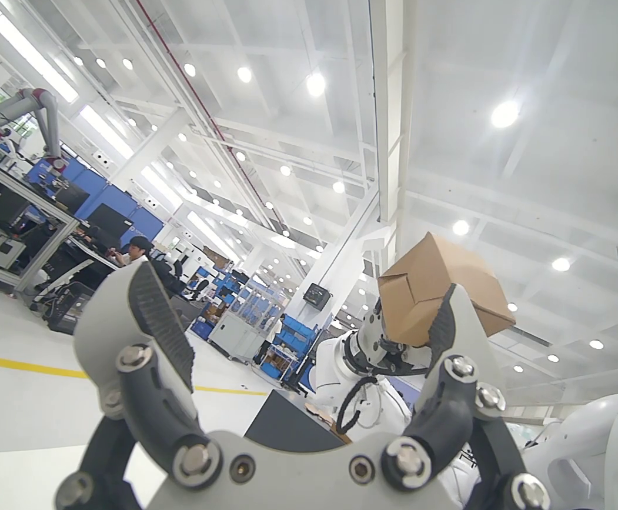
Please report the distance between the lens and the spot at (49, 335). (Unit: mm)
2245 mm.

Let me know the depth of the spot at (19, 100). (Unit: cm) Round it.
178 cm.

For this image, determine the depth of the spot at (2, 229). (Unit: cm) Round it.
236 cm.

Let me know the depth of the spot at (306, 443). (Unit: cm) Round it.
108 cm.

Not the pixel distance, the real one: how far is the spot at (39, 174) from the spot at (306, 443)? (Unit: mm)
3441 mm.

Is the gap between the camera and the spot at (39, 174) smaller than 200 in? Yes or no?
Yes.

